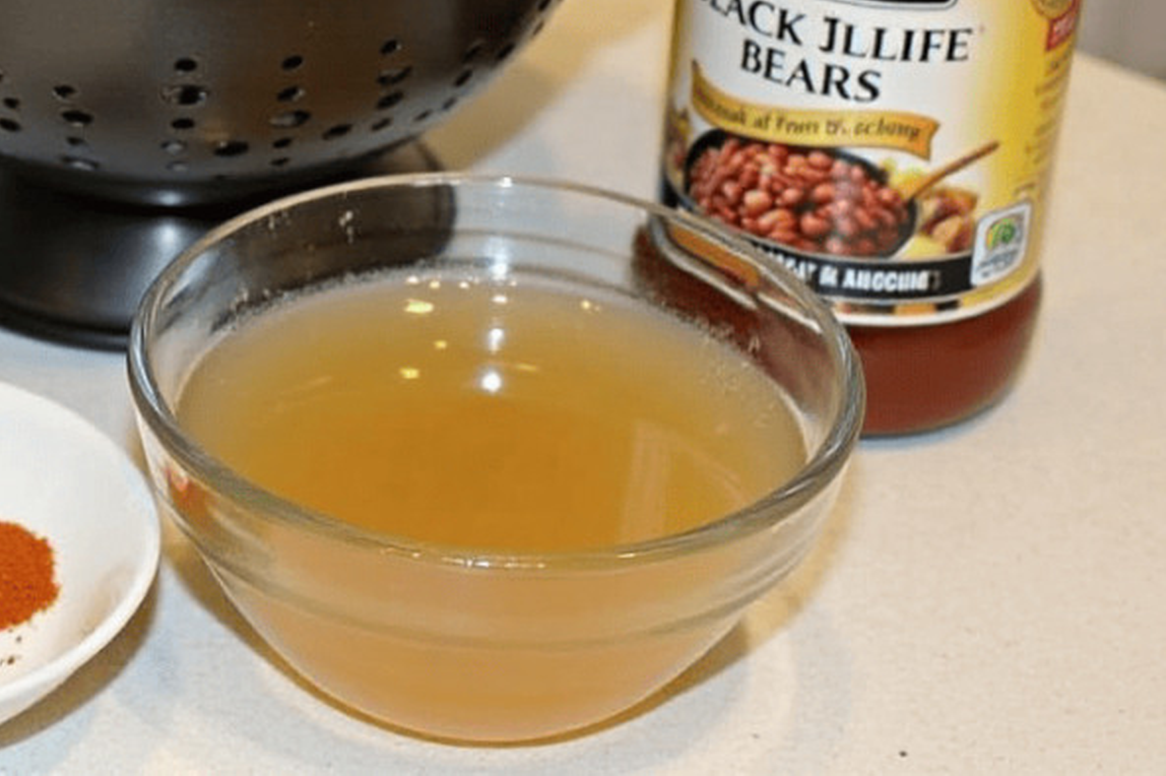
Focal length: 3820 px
For this image, determine the depth of pixel (568, 495). Answer: around 621 mm
From the camera, how far is the clear glass bowl at (493, 599)? Answer: around 580 mm
Quick one: depth of pixel (150, 148)? Answer: around 681 mm
